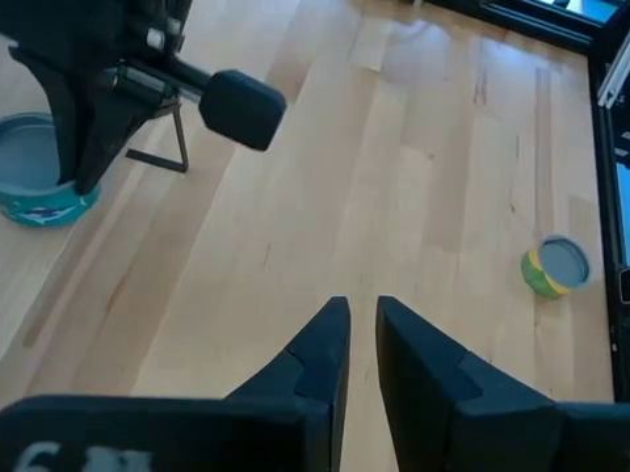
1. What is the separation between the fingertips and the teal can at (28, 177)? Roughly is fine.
Approximately 24 cm.
